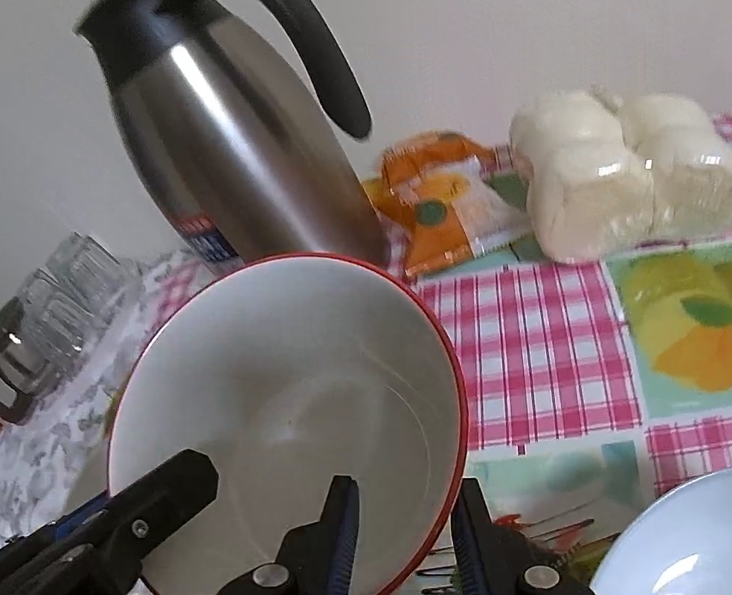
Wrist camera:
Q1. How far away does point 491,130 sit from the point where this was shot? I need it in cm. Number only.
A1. 40.9

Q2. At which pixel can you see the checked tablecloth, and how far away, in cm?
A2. 544,337, 23.7 cm

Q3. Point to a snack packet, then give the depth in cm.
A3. 440,203, 29.3 cm

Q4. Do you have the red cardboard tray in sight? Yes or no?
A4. no

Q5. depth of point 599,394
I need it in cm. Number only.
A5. 20.0

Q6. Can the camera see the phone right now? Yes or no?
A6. no

